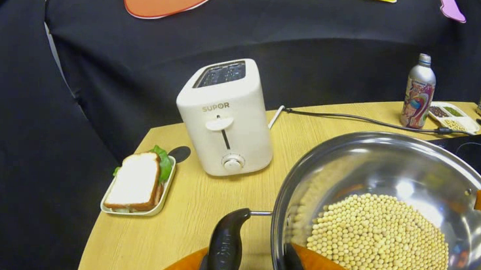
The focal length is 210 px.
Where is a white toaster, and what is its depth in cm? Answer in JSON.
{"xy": [227, 116], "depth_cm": 25.9}
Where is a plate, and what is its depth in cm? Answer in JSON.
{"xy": [148, 213], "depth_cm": 27.3}
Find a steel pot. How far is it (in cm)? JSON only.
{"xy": [397, 172], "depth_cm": 21.8}
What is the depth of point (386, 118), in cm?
41.3
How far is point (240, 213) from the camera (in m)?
0.156
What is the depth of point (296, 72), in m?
0.525
